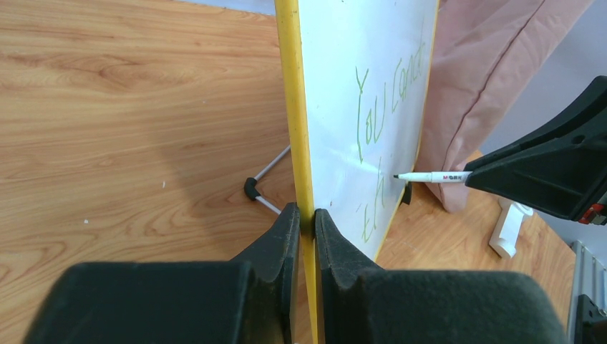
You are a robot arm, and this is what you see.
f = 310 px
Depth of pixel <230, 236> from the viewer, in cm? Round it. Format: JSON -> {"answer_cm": 27}
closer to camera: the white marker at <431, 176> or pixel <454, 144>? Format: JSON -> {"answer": "white marker at <431, 176>"}
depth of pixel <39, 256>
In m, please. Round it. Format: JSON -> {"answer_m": 0.20}
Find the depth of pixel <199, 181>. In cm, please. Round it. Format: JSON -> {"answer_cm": 29}
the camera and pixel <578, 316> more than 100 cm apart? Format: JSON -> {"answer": false}
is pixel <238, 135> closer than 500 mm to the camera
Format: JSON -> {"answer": true}
